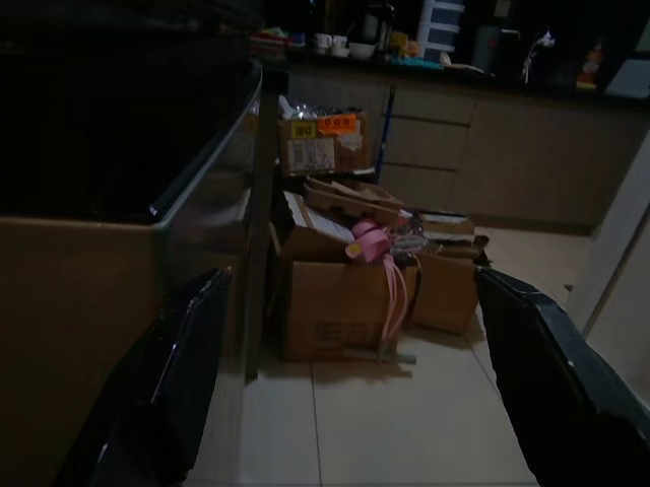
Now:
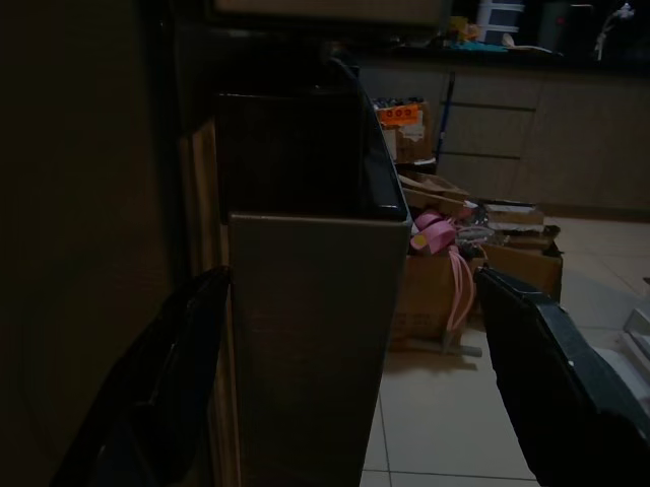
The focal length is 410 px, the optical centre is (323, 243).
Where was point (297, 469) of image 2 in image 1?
out of view
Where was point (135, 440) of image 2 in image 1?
on the gripper
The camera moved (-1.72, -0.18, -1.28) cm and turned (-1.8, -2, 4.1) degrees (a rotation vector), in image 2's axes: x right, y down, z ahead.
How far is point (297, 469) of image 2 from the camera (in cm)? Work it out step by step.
Same point in image 1: out of view, so can't triangulate
Estimated depth ≈ 14.1 cm
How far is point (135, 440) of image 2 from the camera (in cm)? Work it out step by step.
Same point in image 1: it moves with the camera, so can't triangulate
Estimated depth ≈ 6.7 cm
